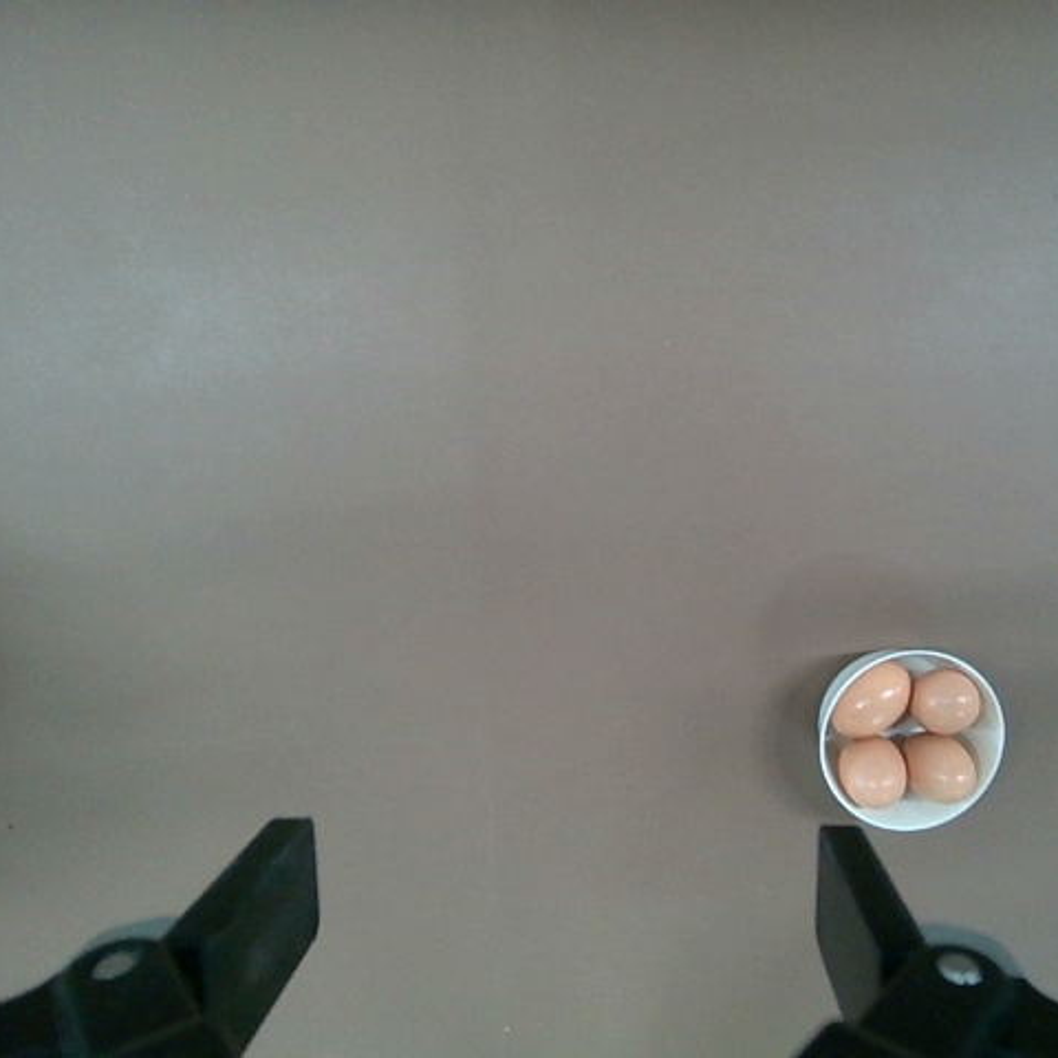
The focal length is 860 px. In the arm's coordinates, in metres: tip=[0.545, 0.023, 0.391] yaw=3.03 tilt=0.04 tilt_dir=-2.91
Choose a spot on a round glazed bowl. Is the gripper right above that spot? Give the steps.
Round glazed bowl: pixel (913, 812)
Where the gripper would land: (584, 563)
Offset right in the image ≈ 0.206 m
Offset up in the image ≈ -0.160 m
Image right, in the arm's axes = (cos(yaw), sin(yaw)) = (cos(3.03), sin(3.03)) = (-0.994, 0.111)
Image up, in the arm's axes = (-sin(yaw), cos(yaw)) = (-0.111, -0.994)
Move = offset right · image right + offset up · image up = 0.206 · (-0.994, 0.111) + (-0.160) · (-0.111, -0.994) = (-0.187, 0.182) m
Target = tip + move = (0.545, 0.023) + (-0.187, 0.182) = (0.358, 0.205) m
Length of the move = √((-0.187)² + 0.182²) = 0.261 m
Lined up (within 0.02 m)? 0.261 ≥ 0.02, so no
